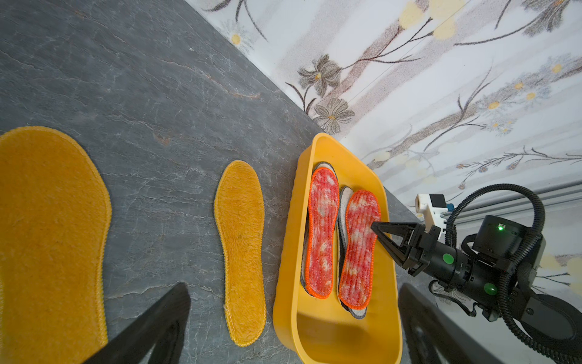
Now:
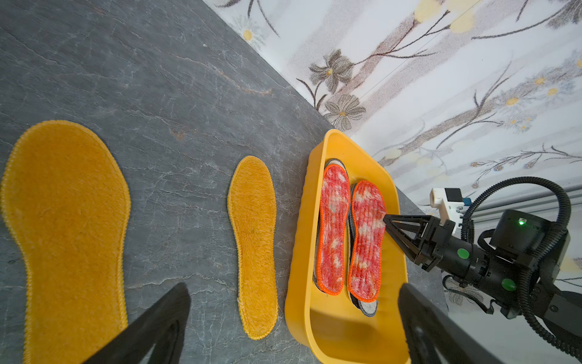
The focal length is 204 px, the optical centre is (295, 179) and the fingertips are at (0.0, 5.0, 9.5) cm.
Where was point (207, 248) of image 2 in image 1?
[192, 254]
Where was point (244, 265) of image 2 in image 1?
[231, 271]
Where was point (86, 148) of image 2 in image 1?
[64, 154]
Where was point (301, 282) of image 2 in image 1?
[288, 286]
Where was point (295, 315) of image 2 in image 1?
[282, 320]
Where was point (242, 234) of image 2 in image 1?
[228, 239]
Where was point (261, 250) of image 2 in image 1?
[249, 255]
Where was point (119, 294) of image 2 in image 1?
[98, 304]
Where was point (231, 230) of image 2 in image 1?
[217, 235]
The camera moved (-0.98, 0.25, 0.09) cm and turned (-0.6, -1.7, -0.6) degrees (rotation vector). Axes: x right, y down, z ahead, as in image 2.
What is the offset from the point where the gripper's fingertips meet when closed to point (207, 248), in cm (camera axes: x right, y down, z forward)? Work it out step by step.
In image 1: (192, 254)
Lens distortion: small
Corrected for the turn = (192, 254) rotated by (0.6, 1.7, 0.6) degrees = (199, 249)
Parallax in x = 199 - 207 = -8 px, too small to triangulate
Estimated depth ≈ 24.9 cm
Right of the camera ≈ -10.9 cm
Down from the camera ≈ 7.9 cm
Offset = (right, down, depth) - fingertips = (-10.9, 7.9, 24.9) - (0.0, 5.0, 9.5) = (-10.9, 2.9, 15.4) cm
Between the fingers? no
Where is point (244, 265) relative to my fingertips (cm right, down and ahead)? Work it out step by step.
In image 1: (231, 271)
Lens distortion: small
Corrected for the turn = (231, 271) rotated by (0.6, 1.7, 0.6) degrees = (237, 267)
Parallax in x = 237 - 244 = -7 px, too small to triangulate
Estimated depth ≈ 26.4 cm
Right of the camera ≈ -6.7 cm
Down from the camera ≈ 10.4 cm
Offset = (right, down, depth) - fingertips = (-6.7, 10.4, 26.4) - (0.0, 5.0, 9.5) = (-6.7, 5.4, 16.9) cm
Between the fingers? no
